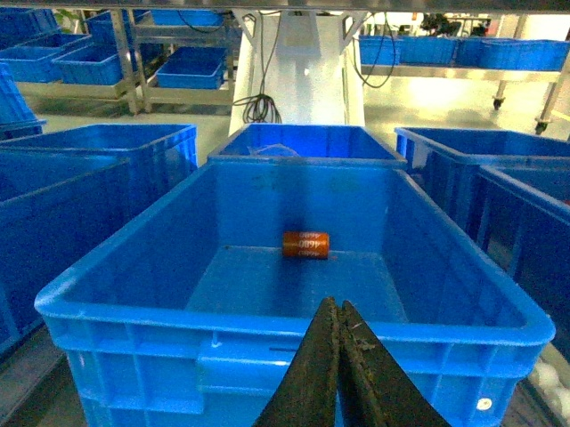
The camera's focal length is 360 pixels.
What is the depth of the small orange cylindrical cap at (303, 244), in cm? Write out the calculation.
Actual size ≈ 7.8 cm
Edges: (283, 243), (329, 246)
Size in pixels = √((329 - 283)² + (246 - 243)²) = 46 px
Distance = focal length × actual size / size in pixels = 360 × 7.8 / 46 = 61.0 cm
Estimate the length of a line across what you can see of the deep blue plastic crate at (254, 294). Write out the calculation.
Actual size ≈ 32.4 cm
Edges: (39, 294), (525, 294)
Size in pixels = 525 - 39 = 486 px
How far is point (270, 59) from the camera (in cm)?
117.8
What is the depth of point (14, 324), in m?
0.412
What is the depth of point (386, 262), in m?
0.599
